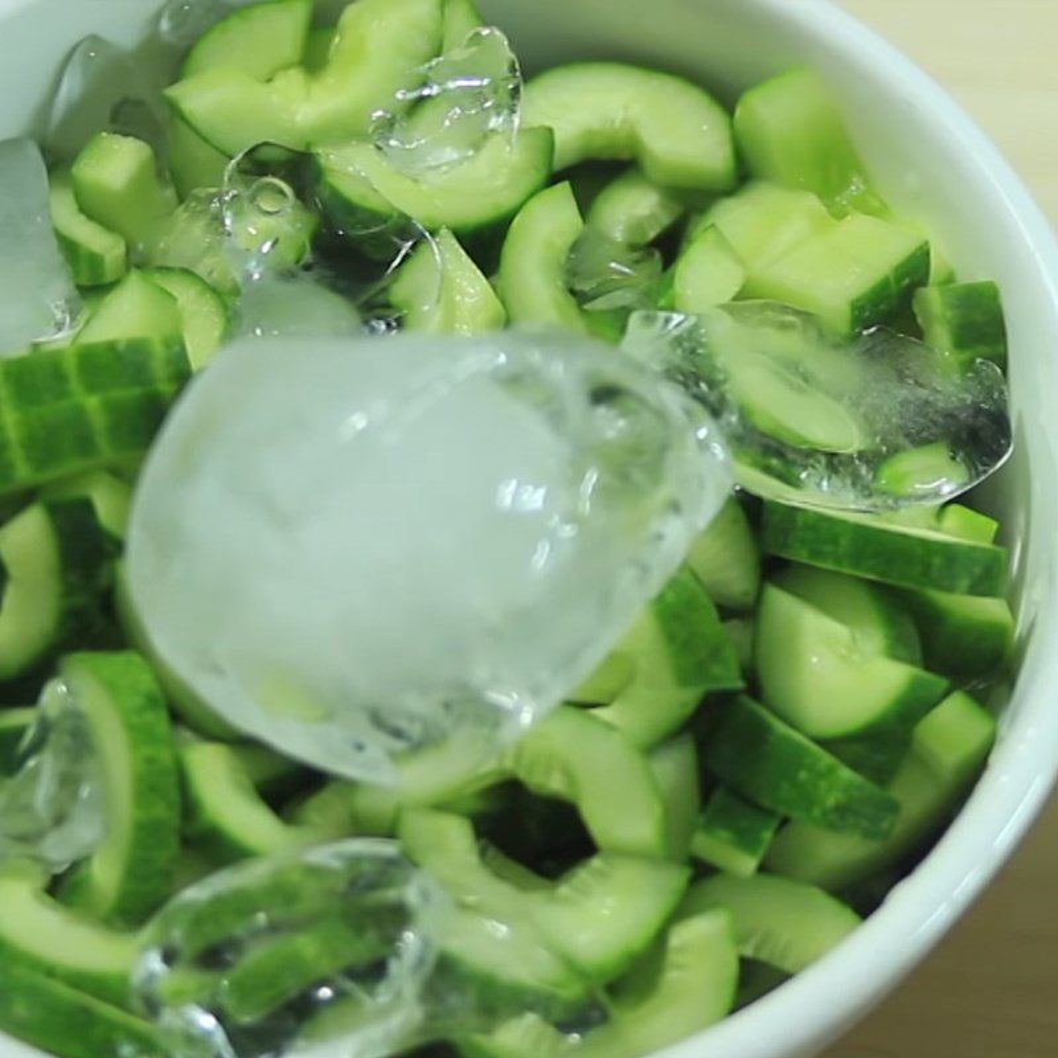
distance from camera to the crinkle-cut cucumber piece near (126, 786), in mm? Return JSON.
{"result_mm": 293}
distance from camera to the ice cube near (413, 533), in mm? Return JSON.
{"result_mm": 278}
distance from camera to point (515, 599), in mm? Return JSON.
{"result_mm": 282}
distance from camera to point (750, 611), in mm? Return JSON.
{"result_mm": 320}
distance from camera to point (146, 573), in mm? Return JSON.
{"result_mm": 284}
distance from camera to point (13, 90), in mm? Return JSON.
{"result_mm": 349}
